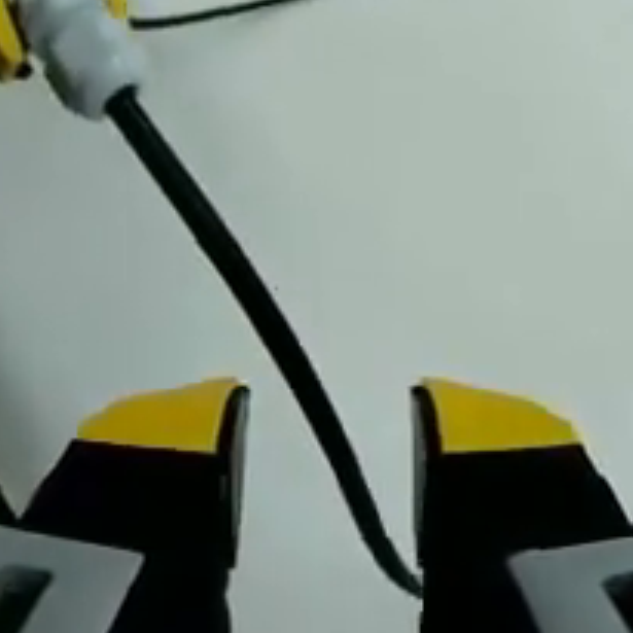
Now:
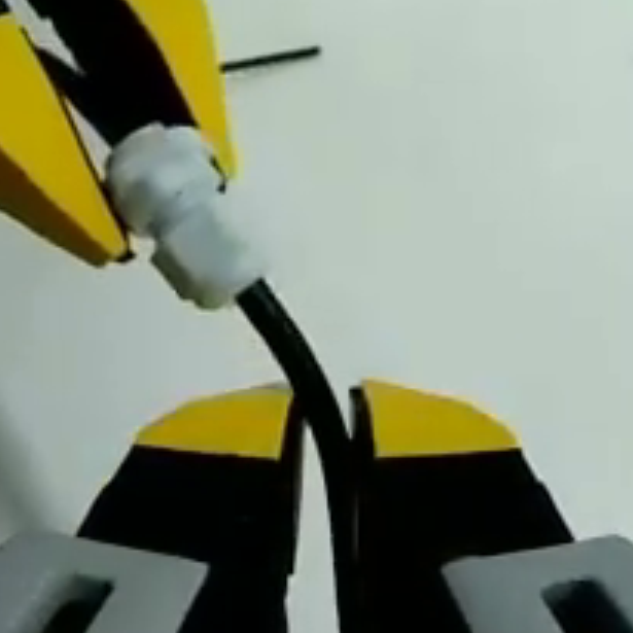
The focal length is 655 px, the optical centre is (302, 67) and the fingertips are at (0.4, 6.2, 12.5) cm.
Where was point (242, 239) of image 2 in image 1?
[117, 43]
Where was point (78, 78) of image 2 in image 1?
out of view
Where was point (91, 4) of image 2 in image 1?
out of view
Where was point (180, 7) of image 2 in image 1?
out of view
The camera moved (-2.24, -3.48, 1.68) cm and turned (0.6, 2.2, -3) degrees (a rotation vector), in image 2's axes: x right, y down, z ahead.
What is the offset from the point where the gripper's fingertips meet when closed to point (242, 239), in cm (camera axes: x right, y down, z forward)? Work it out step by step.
Same point in image 1: (117, 43)
Lens distortion: small
With the camera's turn undone = (117, 43) rotated by (-0.6, -2.2, 3) degrees = (91, 39)
Disparity in y = 39 - 239 = -200 px
Pixels from centre = 39 - 67 = -28 px
Depth = (focal length * move down - pixels from centre * move ahead) / disparity = (655 * (-3.48) - (-28) * 1.68) / (-200) = (-2279.4 - (-47.04)) / (-200) = -2232.36 / (-200) = 11.2 cm
Right of the camera = (x - centre x) * depth / focal length = (242 - 302) * 11.2 / 655 = -1.0 cm
Down from the camera = (y - centre y) * depth / focal length = (239 - 67) * 11.2 / 655 = 2.9 cm
Offset = (right, down, depth) - fingertips = (-1.0, 2.9, 11.2) - (0.4, 6.2, 12.5) = (-1.4, -3.3, -1.3) cm
If I closed now, would that point be between the fingertips? no
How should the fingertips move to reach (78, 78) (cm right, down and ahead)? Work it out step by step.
Same point in image 1: out of view, so can't triangulate
Depth by eye: about 13.3 cm
Right of the camera: about -4.7 cm
Down from the camera: about 0.2 cm
Offset = (right, down, depth) - fingertips = (-4.7, 0.2, 13.3) - (0.4, 6.2, 12.5) = (-5.1, -6.0, 0.8) cm
If I closed now, would that point be between the fingertips? no
